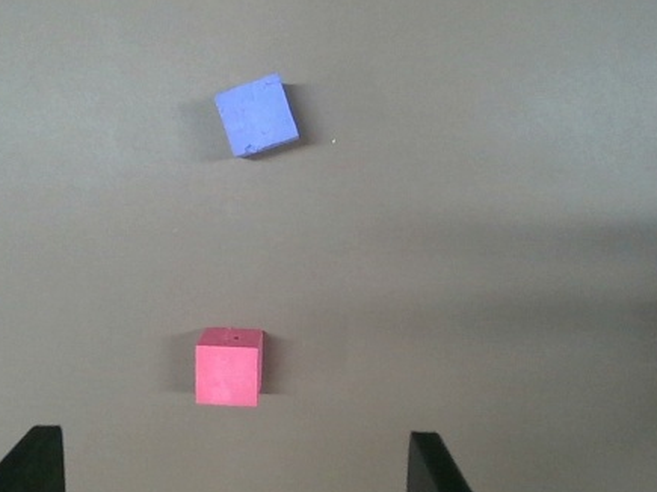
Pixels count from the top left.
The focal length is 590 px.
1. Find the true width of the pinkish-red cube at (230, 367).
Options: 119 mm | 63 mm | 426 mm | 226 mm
63 mm
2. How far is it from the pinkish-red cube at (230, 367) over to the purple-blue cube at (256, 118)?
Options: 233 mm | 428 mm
233 mm
